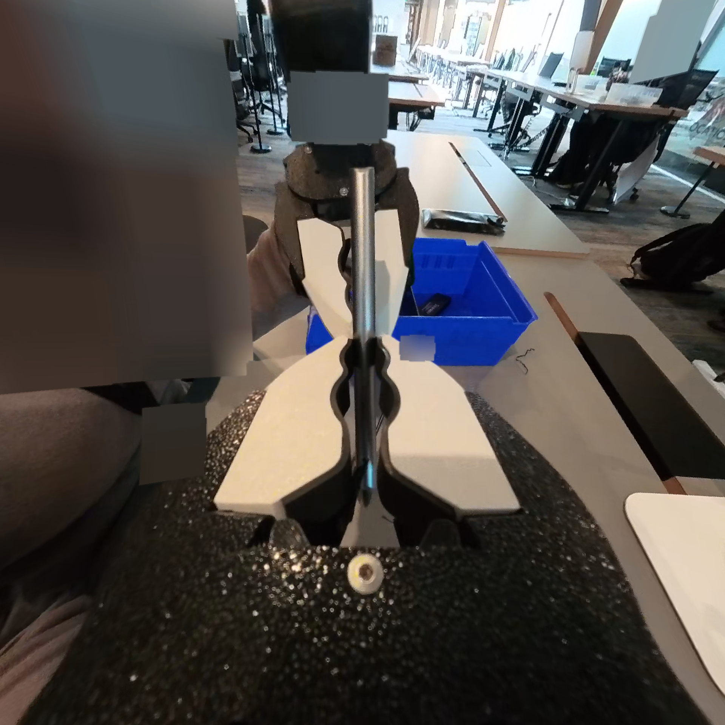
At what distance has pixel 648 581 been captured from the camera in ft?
0.932

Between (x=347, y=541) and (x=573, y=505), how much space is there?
0.275m

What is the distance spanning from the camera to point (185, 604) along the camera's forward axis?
4.6cm

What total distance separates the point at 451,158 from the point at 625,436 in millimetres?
1244

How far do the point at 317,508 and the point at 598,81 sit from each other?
14.522ft

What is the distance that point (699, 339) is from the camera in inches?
65.33

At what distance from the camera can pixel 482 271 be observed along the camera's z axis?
519 millimetres

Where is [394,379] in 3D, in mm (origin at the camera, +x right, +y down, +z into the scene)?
(11, 6, 101)

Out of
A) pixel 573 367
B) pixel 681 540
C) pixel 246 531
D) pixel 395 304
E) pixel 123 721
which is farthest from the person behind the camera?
pixel 573 367

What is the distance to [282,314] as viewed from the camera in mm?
352

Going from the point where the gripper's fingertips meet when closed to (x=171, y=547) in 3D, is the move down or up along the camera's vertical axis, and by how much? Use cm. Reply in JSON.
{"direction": "down", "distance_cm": 4.4}

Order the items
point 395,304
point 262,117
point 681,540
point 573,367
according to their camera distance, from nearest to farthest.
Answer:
point 395,304 → point 681,540 → point 573,367 → point 262,117

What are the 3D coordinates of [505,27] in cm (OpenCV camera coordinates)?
(217.4, -510.4, 463.8)

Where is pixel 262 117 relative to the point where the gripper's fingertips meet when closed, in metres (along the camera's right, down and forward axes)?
(-1.469, -3.591, 4.329)

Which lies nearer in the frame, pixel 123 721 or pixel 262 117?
pixel 123 721

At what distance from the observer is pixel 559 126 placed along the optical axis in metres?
3.220

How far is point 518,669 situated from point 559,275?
775mm

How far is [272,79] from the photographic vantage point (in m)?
4.149

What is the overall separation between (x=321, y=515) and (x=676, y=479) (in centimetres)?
48.2

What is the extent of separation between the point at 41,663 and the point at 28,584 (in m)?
0.088

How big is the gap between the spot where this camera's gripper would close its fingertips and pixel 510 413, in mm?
337

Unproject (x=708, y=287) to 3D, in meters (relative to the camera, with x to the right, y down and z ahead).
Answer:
(2.325, -0.507, 2.045)

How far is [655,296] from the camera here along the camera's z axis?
193.8 cm

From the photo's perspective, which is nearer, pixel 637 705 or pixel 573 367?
pixel 637 705

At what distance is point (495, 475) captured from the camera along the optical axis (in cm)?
7.0

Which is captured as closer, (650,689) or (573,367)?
(650,689)

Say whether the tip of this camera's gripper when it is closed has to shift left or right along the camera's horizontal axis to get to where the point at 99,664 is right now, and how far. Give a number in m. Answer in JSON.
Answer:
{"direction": "left", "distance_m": 0.038}
